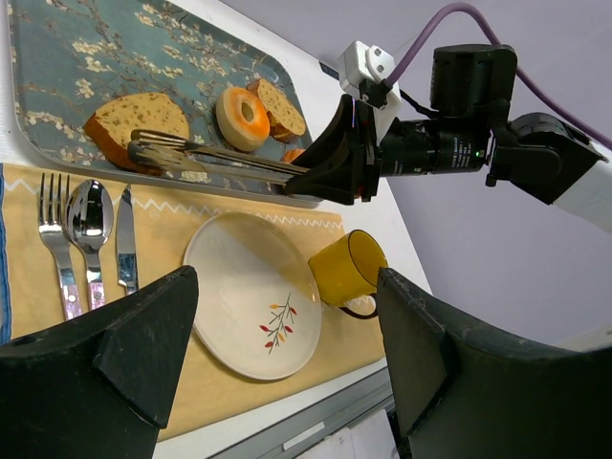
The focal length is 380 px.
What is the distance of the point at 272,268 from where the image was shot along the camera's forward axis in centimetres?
48.9

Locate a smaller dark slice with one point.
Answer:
(278, 107)

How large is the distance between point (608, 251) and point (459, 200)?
0.939ft

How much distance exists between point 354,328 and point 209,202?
28.3 centimetres

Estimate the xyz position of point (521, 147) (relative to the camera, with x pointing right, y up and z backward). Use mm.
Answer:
(196, 75, -327)

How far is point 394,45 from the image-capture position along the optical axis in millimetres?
942

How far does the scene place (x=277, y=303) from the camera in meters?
0.468

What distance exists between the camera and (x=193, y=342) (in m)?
0.371

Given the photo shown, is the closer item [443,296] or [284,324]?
[284,324]

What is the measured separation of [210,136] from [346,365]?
36.7 cm

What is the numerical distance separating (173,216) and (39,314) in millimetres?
167

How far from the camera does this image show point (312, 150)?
1.352ft

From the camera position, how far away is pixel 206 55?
0.576 metres

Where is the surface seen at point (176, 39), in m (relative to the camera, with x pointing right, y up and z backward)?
(-0.178, 0.281, -0.540)

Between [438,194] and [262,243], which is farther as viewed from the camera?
[438,194]

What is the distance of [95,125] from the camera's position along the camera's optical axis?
1.217 ft

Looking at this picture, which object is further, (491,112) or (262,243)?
(262,243)

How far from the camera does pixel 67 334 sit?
3.08 inches
